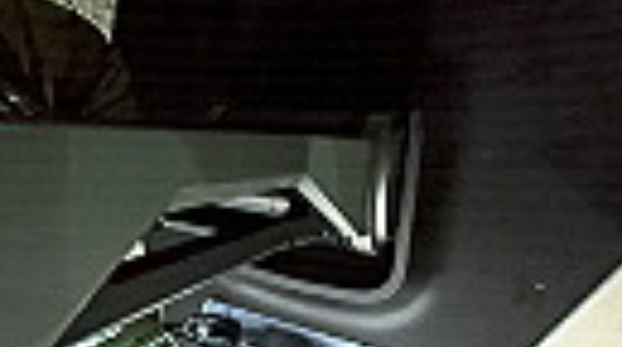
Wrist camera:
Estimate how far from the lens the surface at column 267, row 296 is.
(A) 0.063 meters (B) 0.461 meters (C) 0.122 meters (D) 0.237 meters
B
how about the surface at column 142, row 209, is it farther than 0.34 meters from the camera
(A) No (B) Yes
A
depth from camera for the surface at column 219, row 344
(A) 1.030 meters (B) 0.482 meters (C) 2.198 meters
B
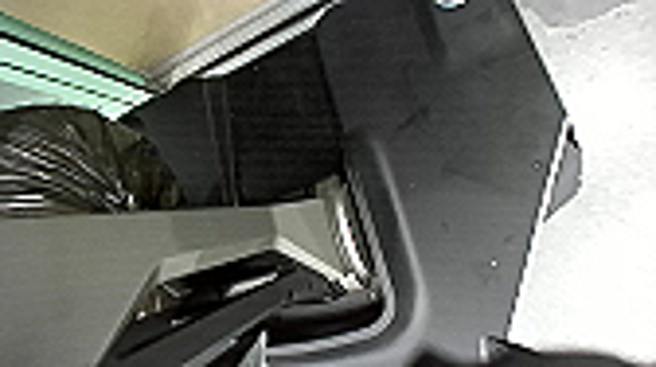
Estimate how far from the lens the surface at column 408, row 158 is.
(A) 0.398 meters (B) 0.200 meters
A
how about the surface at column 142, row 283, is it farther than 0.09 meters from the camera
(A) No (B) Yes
B
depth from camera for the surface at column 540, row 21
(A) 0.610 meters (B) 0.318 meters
A
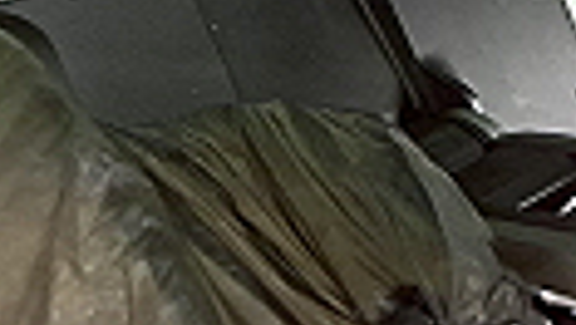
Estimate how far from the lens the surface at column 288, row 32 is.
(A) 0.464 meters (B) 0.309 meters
A
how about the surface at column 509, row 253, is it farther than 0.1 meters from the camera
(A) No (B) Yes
B
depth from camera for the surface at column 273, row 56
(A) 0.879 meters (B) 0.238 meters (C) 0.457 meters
C
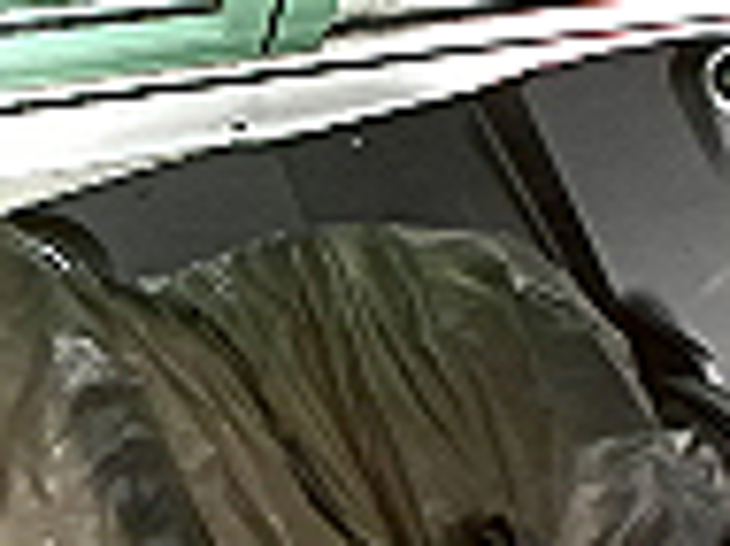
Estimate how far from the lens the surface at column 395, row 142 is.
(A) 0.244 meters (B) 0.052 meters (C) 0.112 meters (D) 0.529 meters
D
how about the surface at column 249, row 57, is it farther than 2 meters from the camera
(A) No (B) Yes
A
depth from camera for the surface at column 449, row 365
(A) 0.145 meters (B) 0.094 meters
A
